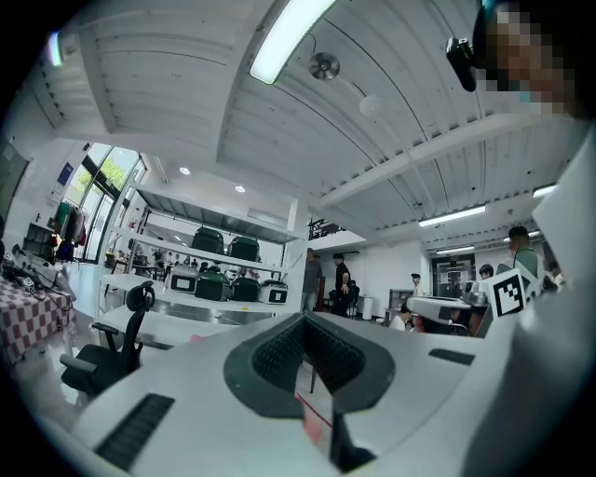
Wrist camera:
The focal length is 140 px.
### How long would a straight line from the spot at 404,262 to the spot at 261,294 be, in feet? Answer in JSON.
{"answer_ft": 12.8}

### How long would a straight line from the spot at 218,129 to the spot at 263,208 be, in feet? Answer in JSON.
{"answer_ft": 15.7}

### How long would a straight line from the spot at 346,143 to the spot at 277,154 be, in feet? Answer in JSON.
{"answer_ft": 2.8}

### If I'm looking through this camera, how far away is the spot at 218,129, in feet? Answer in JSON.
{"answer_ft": 3.6}

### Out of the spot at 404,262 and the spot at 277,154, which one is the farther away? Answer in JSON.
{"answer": "spot at 404,262"}

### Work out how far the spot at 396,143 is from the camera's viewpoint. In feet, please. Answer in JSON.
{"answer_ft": 3.8}

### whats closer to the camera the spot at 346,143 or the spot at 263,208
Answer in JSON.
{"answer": "spot at 346,143"}

